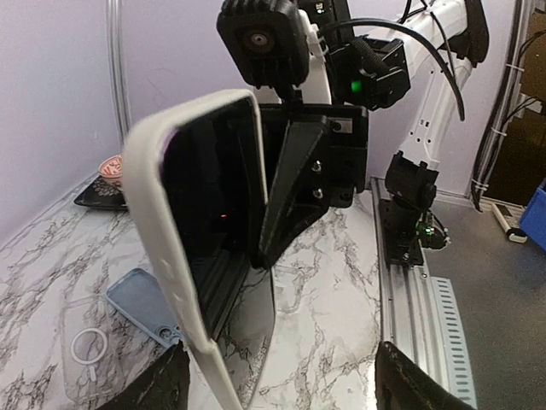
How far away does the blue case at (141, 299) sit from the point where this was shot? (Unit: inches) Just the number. 14.0
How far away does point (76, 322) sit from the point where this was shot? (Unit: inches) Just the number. 12.2
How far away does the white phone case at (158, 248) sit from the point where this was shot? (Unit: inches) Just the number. 2.8
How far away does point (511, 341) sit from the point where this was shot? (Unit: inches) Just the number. 11.9
